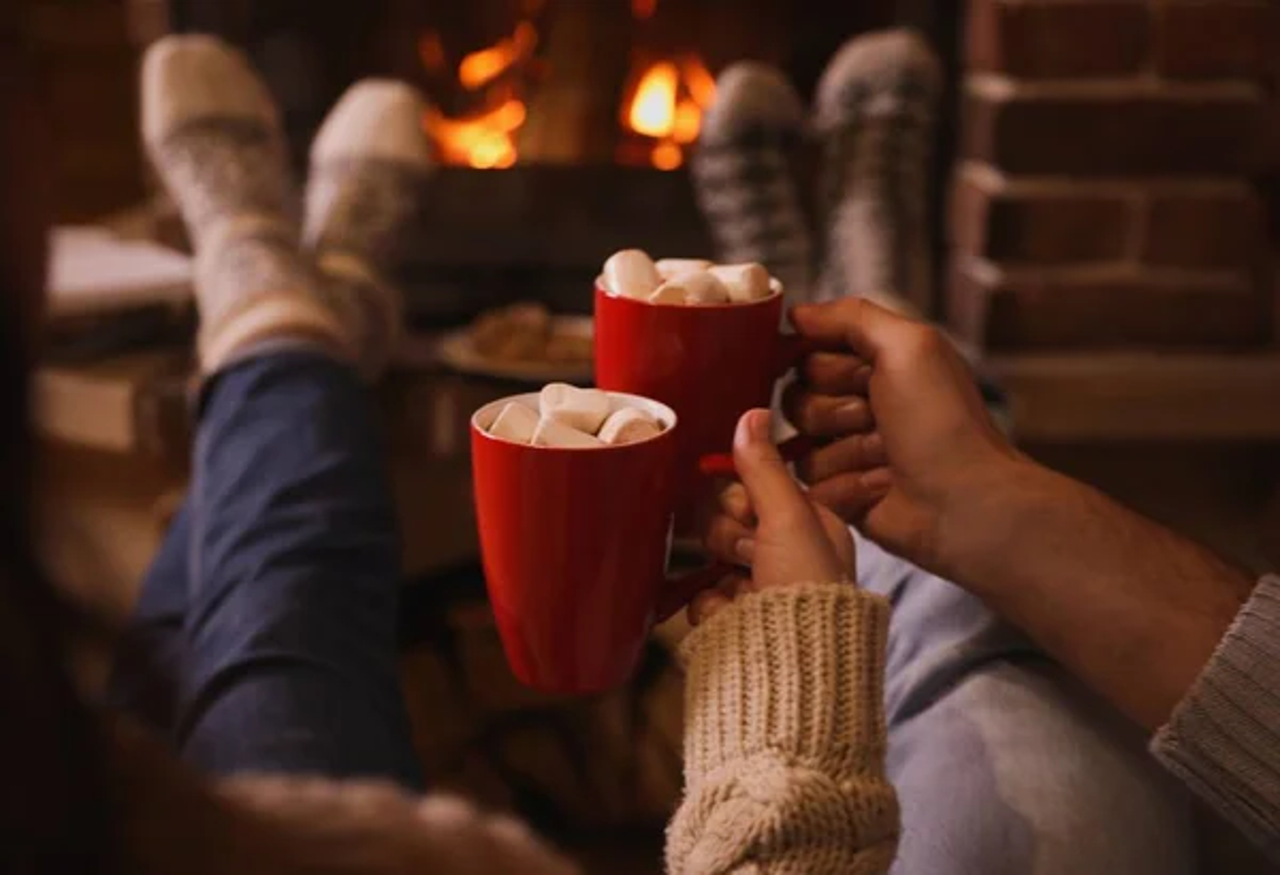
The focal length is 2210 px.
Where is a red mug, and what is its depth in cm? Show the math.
Pixel: (579, 549)
Endpoints: (536, 393), (587, 692)
Size in the image = √((587 − 536)² + (692 − 393)²) = 303 px
Physical size ≈ 11.7 cm
Distance = focal length × physical size ÷ size in the image = 2210 × 11.7 ÷ 303 = 85.3 cm
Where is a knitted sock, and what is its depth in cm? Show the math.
Pixel: (233, 199)
Endpoints: (182, 37), (276, 336)
Size in the image = √((276 − 182)² + (336 − 37)²) = 313 px
Physical size ≈ 20.4 cm
Distance = focal length × physical size ÷ size in the image = 2210 × 20.4 ÷ 313 = 144.0 cm
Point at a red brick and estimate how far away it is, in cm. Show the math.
Pixel: (1104, 310)
Endpoints: (950, 306), (1266, 314)
Size in the image = √((1266 − 950)² + (314 − 306)²) = 316 px
Physical size ≈ 23.2 cm
Distance = focal length × physical size ÷ size in the image = 2210 × 23.2 ÷ 316 = 162.3 cm
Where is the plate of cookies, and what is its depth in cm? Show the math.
Pixel: (523, 346)
Endpoints: (440, 344), (592, 346)
Size in the image = √((592 − 440)² + (346 − 344)²) = 152 px
Physical size ≈ 10.2 cm
Distance = focal length × physical size ÷ size in the image = 2210 × 10.2 ÷ 152 = 148.3 cm
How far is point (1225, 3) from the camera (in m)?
1.55
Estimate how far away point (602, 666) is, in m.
0.87
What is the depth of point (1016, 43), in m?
1.55
